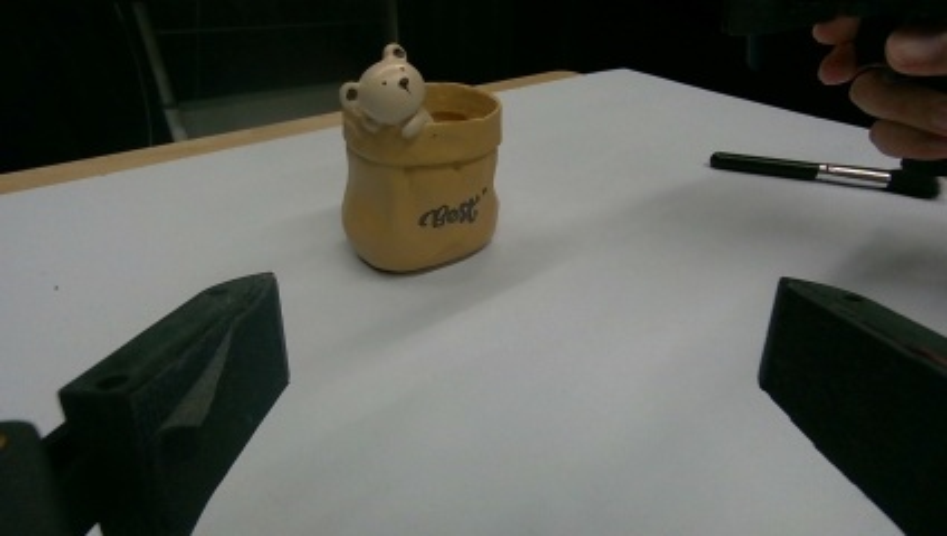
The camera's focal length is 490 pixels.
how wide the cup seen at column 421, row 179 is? In reality, the cup seen at column 421, row 179 is 7.2 cm wide.
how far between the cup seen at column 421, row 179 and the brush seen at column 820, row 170 Measured point to point, the cup seen at column 421, row 179 and the brush seen at column 820, row 170 are 31.3 cm apart.
